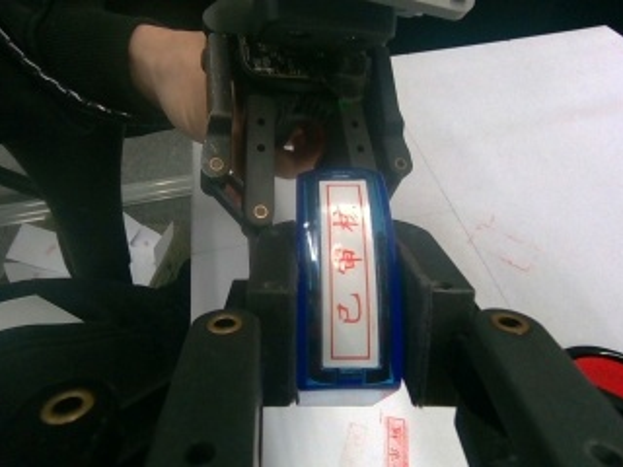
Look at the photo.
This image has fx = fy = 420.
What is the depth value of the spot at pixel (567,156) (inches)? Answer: 14.1 inches
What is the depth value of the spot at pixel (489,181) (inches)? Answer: 13.5 inches
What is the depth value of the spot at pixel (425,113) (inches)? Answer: 16.1 inches
